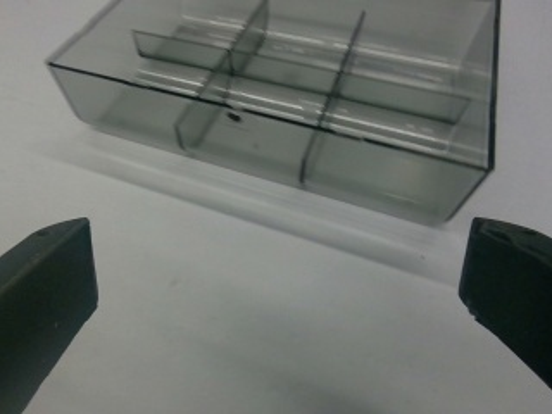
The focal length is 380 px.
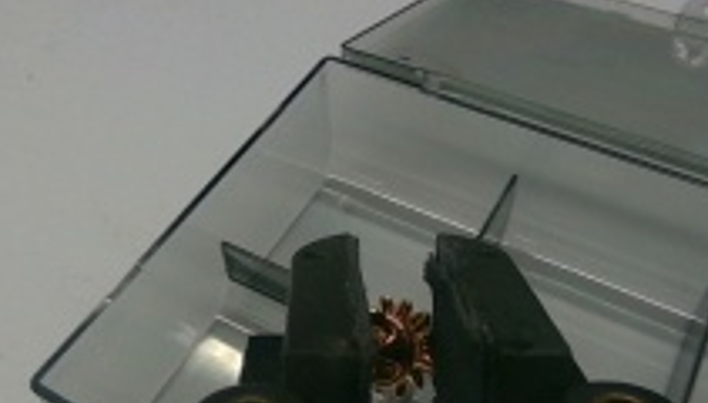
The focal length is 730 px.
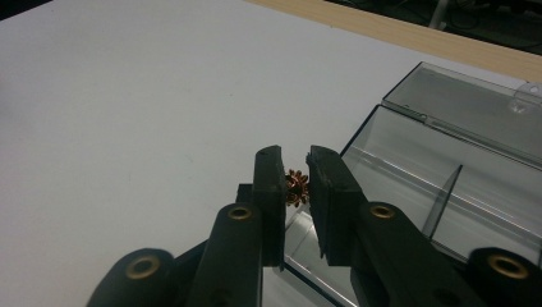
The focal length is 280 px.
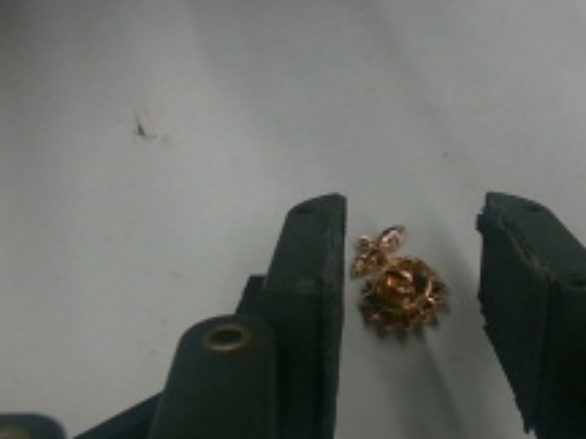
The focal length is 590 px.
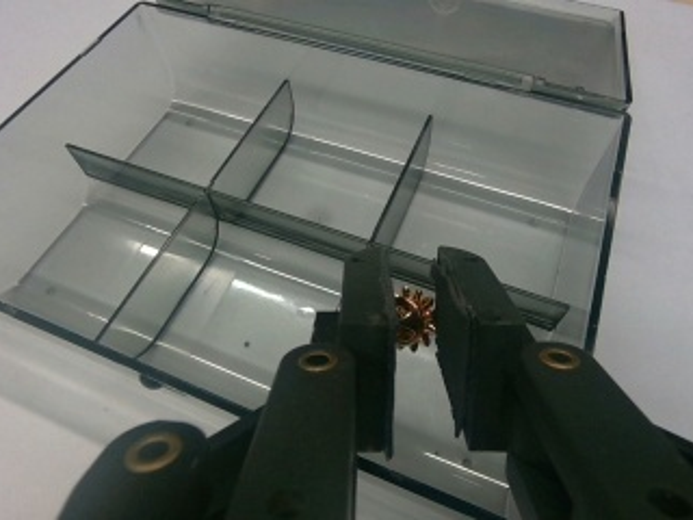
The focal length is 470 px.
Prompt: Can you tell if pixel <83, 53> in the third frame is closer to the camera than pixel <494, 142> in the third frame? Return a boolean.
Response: False

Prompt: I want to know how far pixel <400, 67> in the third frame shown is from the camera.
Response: 0.283 m.

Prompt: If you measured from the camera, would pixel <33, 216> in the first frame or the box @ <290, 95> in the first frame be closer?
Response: Pixel <33, 216> in the first frame.

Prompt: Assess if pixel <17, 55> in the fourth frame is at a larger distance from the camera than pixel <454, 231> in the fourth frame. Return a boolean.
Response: True

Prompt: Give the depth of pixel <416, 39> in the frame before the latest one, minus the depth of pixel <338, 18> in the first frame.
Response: -0.087 m.

